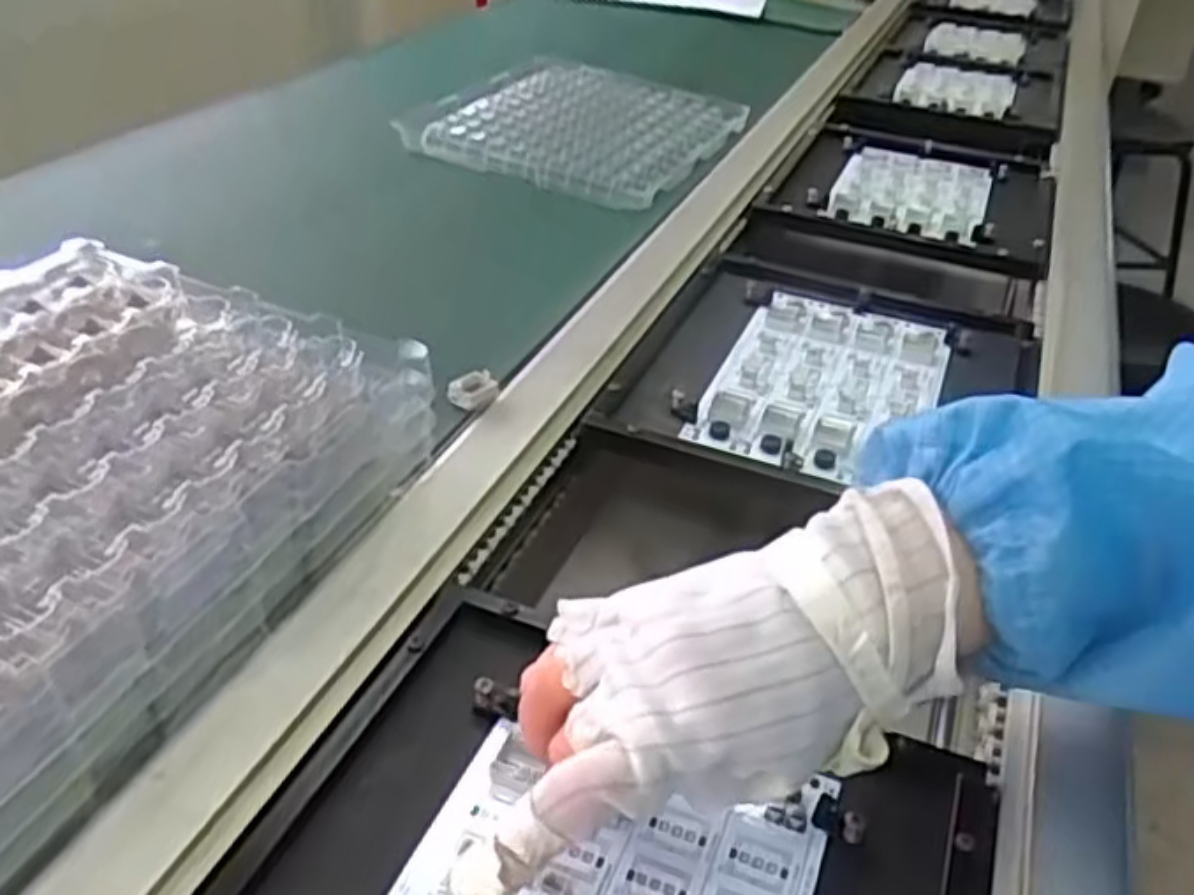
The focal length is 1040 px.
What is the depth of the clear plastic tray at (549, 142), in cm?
95.3
